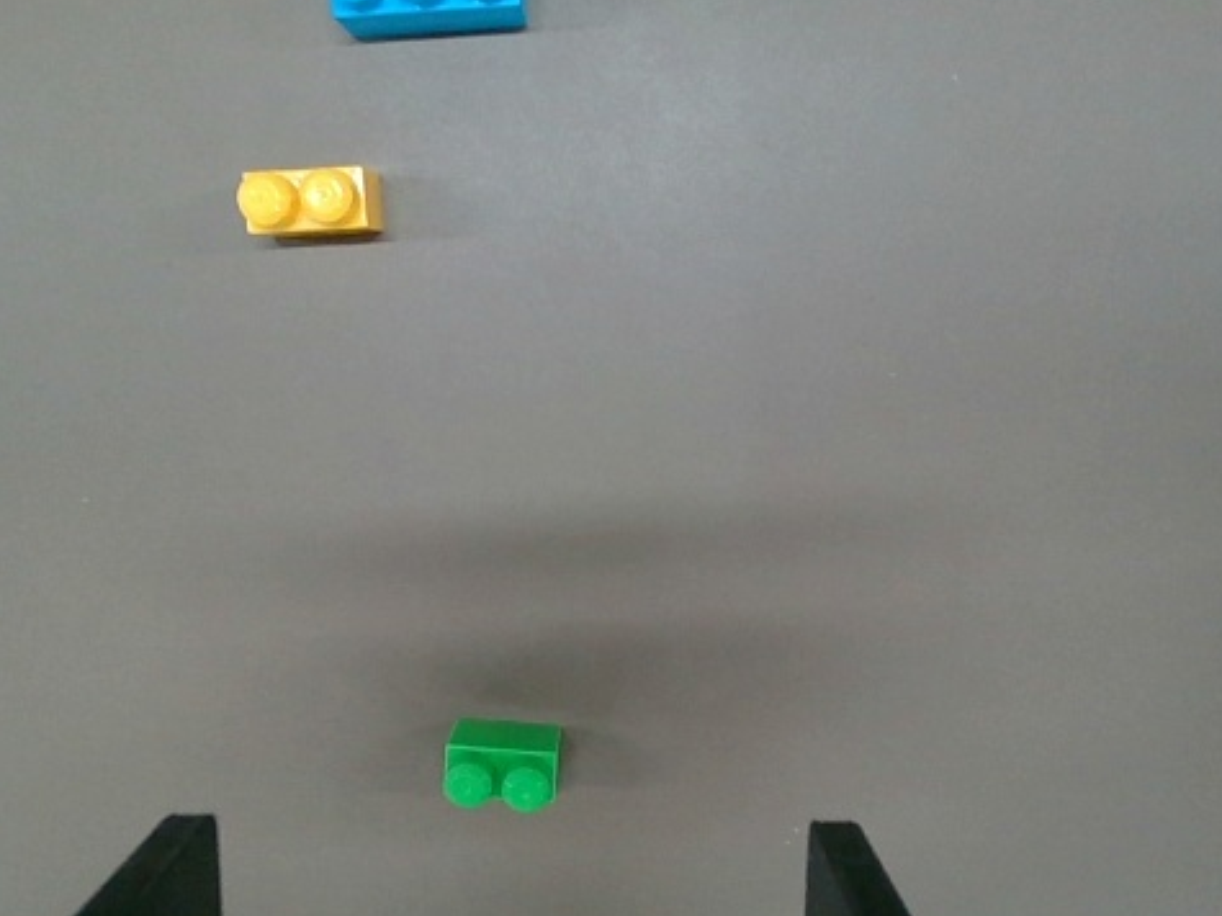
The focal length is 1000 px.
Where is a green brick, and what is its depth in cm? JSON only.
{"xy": [497, 760], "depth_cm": 55.5}
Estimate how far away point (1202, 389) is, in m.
0.548
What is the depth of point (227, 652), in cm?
58.8
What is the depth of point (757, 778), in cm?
59.2
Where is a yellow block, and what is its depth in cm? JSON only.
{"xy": [330, 201], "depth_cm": 49.8}
